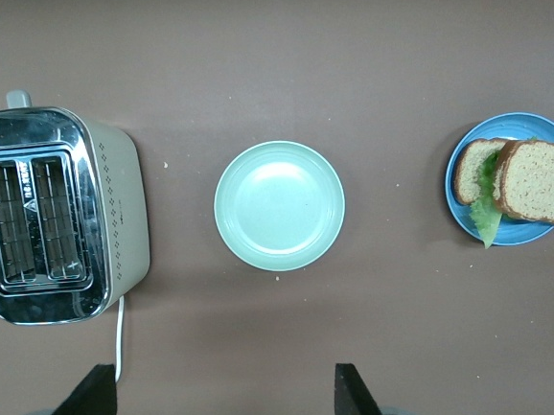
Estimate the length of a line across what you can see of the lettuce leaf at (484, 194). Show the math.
True size: about 13.1 cm
Endpoints: (483, 162), (487, 248)
Apparent size = sqrt((487 - 483)^2 + (248 - 162)^2) = 86 px
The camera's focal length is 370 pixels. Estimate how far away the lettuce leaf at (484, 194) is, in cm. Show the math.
Distance = focal length * true size / apparent size = 370 * 13.1 / 86 = 56.4 cm
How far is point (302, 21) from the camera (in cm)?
55.2
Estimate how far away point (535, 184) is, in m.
0.511
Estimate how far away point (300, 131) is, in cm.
57.4
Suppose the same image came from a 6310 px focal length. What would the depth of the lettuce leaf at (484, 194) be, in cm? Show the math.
Distance = focal length * true size / apparent size = 6310 * 13.1 / 86 = 961.2 cm
